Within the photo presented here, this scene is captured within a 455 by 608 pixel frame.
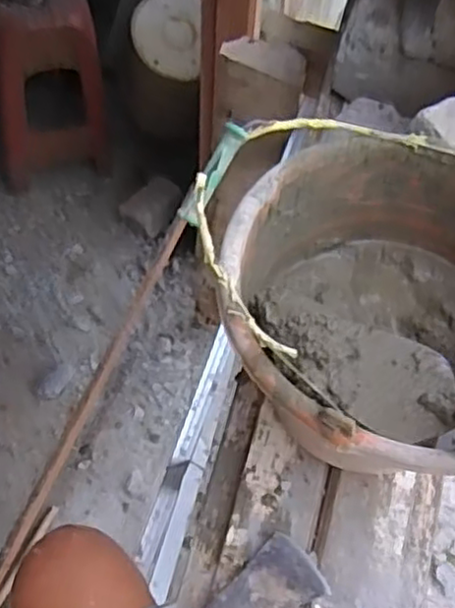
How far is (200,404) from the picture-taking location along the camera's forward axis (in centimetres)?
112.9

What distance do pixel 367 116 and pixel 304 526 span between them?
0.441 metres

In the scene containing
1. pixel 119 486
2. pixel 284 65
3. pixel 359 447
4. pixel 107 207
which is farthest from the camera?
pixel 107 207

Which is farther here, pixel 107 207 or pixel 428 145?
pixel 107 207

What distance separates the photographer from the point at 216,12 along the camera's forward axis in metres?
1.435

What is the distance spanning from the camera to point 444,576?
6.046 feet

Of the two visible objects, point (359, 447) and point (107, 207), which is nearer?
point (359, 447)

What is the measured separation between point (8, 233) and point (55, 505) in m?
0.917

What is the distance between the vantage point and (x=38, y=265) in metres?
2.183

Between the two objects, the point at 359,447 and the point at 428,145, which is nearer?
the point at 359,447

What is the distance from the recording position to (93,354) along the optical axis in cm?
197.8

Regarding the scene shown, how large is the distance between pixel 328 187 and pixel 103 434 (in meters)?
1.448

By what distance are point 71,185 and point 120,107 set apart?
0.403 metres

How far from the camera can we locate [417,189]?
0.609 m

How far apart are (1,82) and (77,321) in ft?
2.196

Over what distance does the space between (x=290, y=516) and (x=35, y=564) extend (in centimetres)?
23.1

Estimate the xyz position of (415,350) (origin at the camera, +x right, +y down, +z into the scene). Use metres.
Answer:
(0.144, 0.038, 0.527)

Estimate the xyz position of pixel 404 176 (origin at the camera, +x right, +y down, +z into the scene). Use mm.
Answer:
(149, -103, 598)

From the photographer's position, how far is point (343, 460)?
25.78 inches

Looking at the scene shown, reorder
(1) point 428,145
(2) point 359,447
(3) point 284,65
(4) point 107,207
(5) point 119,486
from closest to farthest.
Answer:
(2) point 359,447 < (1) point 428,145 < (3) point 284,65 < (5) point 119,486 < (4) point 107,207

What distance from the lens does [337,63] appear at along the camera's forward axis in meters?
0.813

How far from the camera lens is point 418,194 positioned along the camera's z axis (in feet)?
2.013

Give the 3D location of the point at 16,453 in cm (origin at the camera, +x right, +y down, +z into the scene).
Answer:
(-56.3, 40.4, 183.5)
